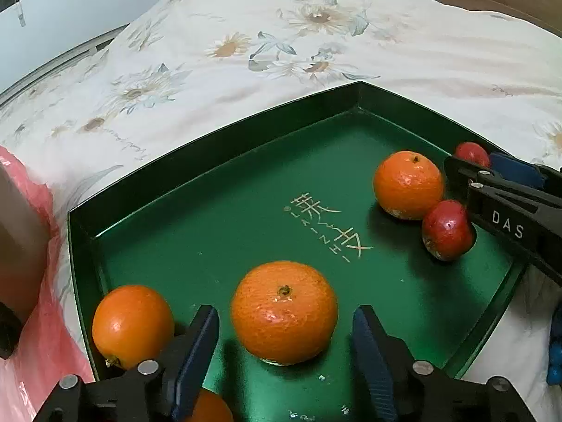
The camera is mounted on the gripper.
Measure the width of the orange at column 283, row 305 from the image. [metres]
It's about 0.041 m across.
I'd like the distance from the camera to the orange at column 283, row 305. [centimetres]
About 10.2 cm from the camera.
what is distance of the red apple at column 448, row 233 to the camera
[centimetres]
The depth is 13.2 cm.
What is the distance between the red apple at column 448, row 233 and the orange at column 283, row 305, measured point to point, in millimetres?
About 96 mm.
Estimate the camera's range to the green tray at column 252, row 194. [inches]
About 7.8 in.
